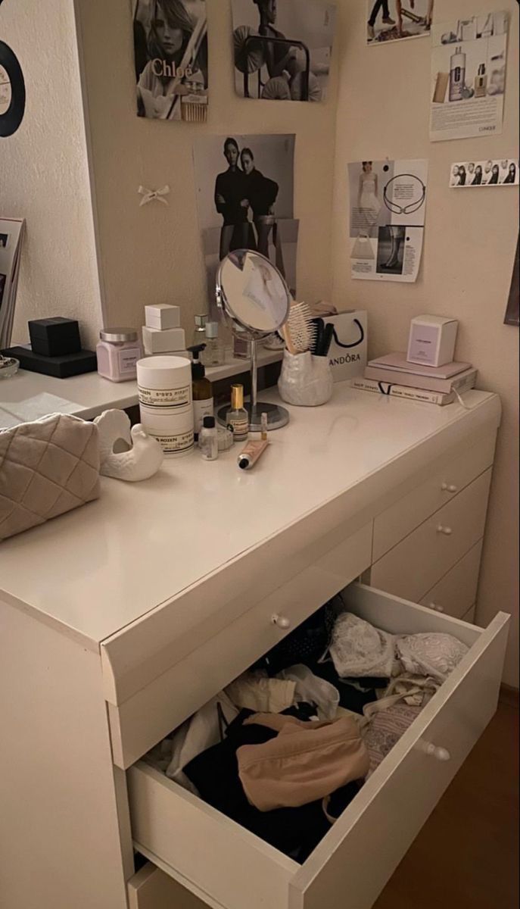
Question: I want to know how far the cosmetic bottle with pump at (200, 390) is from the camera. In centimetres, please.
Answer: Approx. 188 cm.

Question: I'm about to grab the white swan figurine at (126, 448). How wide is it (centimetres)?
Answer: Approx. 12 cm.

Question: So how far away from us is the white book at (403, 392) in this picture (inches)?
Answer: Approx. 84 in.

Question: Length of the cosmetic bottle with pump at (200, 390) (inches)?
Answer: Approx. 6 in.

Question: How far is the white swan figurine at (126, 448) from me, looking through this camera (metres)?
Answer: Approx. 1.78 m.

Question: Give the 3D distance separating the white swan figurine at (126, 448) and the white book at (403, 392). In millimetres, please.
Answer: Approx. 626 mm.

